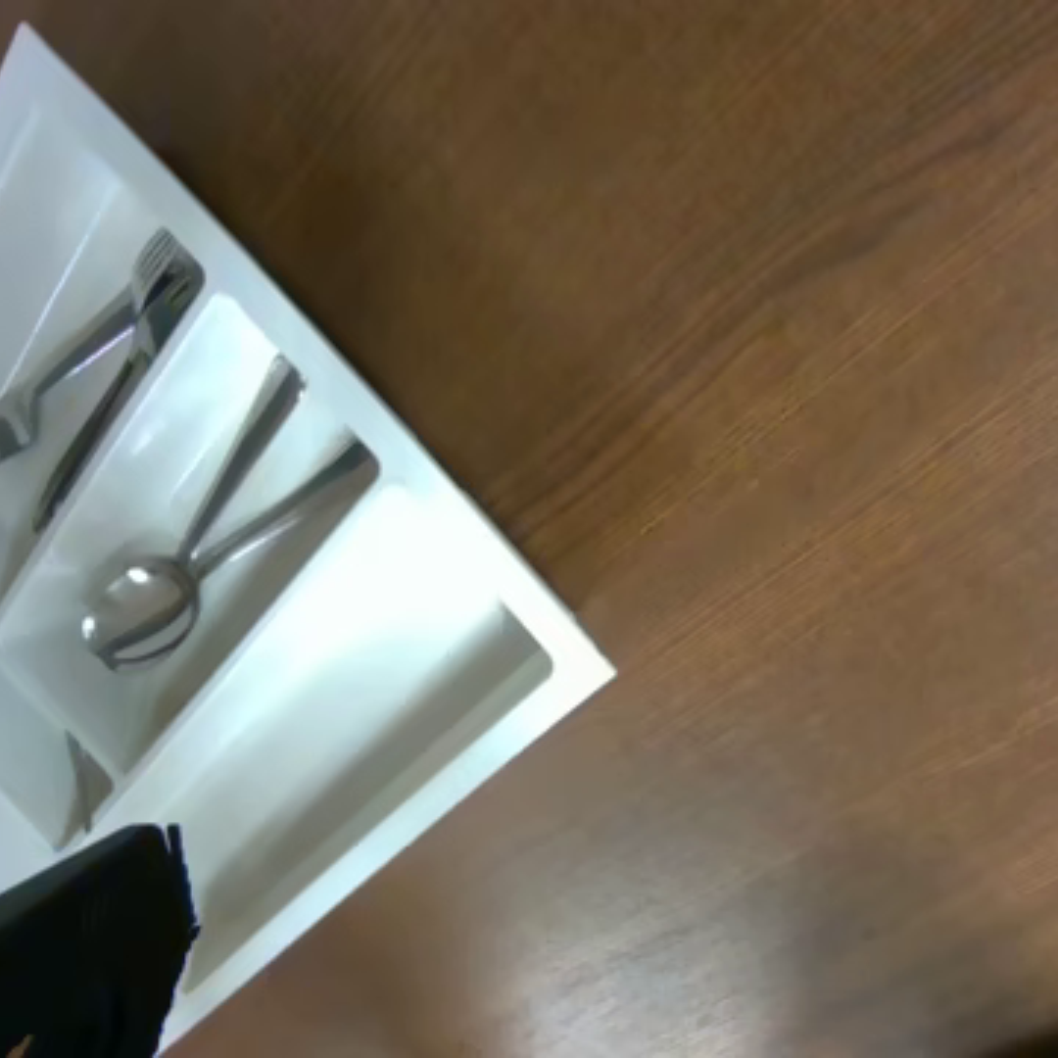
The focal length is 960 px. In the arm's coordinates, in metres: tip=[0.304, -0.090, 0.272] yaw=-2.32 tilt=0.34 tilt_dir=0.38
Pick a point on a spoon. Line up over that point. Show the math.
Spoon: pixel (142, 621)
Spot straight below the gripper: (873, 416)
Gap right in the image ≈ -0.337 m
Gap up in the image ≈ -0.117 m
Image right, in the arm's axes = (cos(yaw), sin(yaw)) = (cos(-2.32), sin(-2.32)) = (-0.681, -0.732)
Image up, in the arm's axes = (-sin(yaw), cos(yaw)) = (0.732, -0.681)
Move = gap right × image right + gap up × image up = -0.337 × (-0.681, -0.732) + (-0.117) × (0.732, -0.681) = (0.144, 0.326) m
Goal = tip + move = (0.304, -0.090) + (0.144, 0.326) = (0.448, 0.236) m
Length of the move = √(0.144² + 0.326²) = 0.356 m
Lined up before the move (within 0.02 m)? 0.356 ≥ 0.02, so no
